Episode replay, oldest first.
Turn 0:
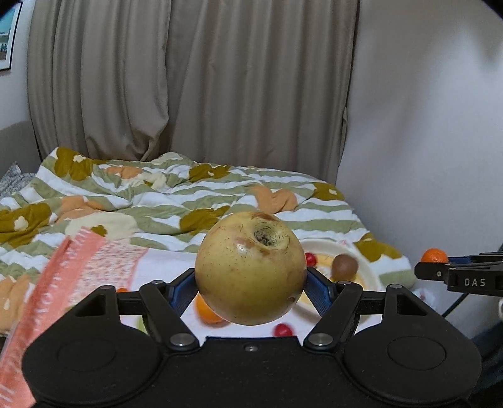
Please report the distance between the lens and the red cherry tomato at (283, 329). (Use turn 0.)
Around 30.1 cm.
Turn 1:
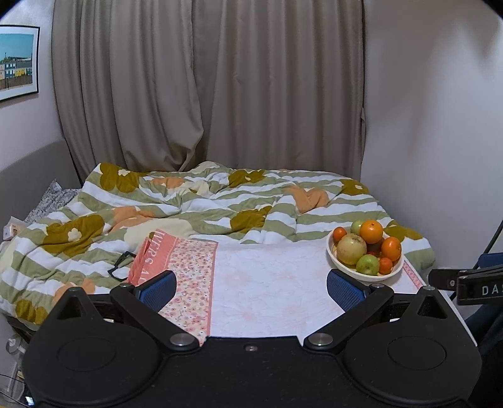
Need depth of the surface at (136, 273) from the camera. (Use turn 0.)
Around 38.1 cm.
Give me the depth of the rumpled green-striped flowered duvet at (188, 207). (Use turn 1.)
Around 108.5 cm.
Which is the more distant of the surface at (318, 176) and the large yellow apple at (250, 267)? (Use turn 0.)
The surface at (318, 176).
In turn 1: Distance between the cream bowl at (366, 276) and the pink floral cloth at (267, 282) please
Around 20.4 cm.
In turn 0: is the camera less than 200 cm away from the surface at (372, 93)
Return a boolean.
True
